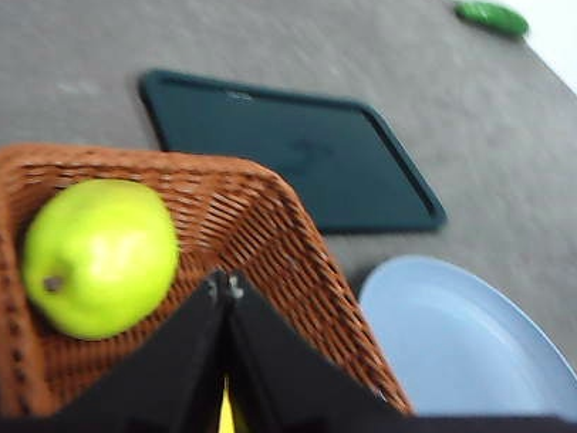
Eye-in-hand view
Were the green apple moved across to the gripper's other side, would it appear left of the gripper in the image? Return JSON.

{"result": "no"}

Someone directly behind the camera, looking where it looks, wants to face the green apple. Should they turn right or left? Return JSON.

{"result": "left"}

